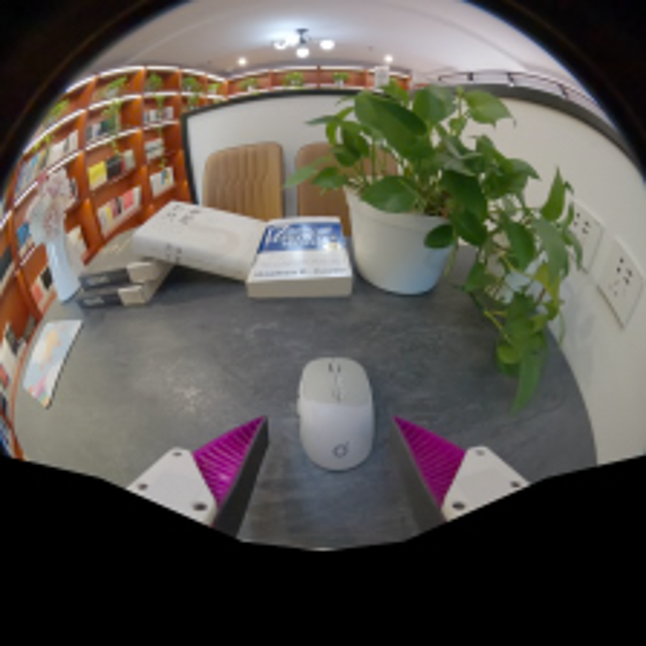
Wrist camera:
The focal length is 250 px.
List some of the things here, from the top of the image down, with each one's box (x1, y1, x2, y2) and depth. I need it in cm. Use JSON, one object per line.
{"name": "wooden chair", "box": [202, 141, 283, 219], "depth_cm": 102.8}
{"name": "wooden chair", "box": [294, 141, 398, 236], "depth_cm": 84.0}
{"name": "white vase", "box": [346, 190, 450, 294], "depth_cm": 29.7}
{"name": "white book", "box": [133, 202, 265, 280], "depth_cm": 34.4}
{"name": "white book", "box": [245, 216, 352, 297], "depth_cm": 35.5}
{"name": "white computer mouse", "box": [297, 358, 375, 470], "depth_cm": 18.8}

